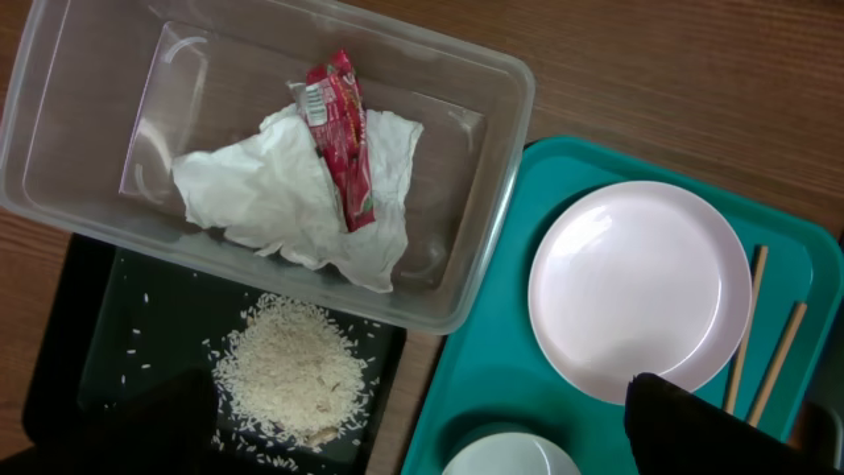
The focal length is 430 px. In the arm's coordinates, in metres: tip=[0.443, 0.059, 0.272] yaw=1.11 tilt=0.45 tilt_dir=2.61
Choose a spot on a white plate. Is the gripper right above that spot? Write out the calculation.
White plate: at (640, 284)
Spot straight below the gripper: (412, 274)
Error right in the image ~ 0.199 m
Error up in the image ~ -0.007 m
Image right, in the arm's axes = (cos(yaw), sin(yaw)) = (cos(1.11), sin(1.11)) = (0.445, 0.896)
Image up, in the arm's axes = (-sin(yaw), cos(yaw)) = (-0.896, 0.445)
Move = error right * image right + error up * image up = 0.199 * (0.445, 0.896) + (-0.007) * (-0.896, 0.445) = (0.095, 0.175) m
New position = tip + move = (0.443, 0.059) + (0.095, 0.175) = (0.538, 0.234) m
Length of the move = sqrt(0.095**2 + 0.175**2) = 0.199 m
Lined up (within 0.02 m)? 0.199 >= 0.02, so no
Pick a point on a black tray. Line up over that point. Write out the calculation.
Black tray: at (124, 292)
Spot straight below the gripper: (412, 274)
Error right in the image ~ -0.247 m
Error up in the image ~ -0.018 m
Image right, in the arm's axes = (cos(yaw), sin(yaw)) = (cos(1.11), sin(1.11)) = (0.445, 0.896)
Image up, in the arm's axes = (-sin(yaw), cos(yaw)) = (-0.896, 0.445)
Move = error right * image right + error up * image up = -0.247 * (0.445, 0.896) + (-0.018) * (-0.896, 0.445) = (-0.094, -0.229) m
New position = tip + move = (0.443, 0.059) + (-0.094, -0.229) = (0.349, -0.170) m
Length of the move = sqrt((-0.094)**2 + (-0.229)**2) = 0.248 m
Lined up before moving (within 0.02 m)? 0.248 >= 0.02, so no
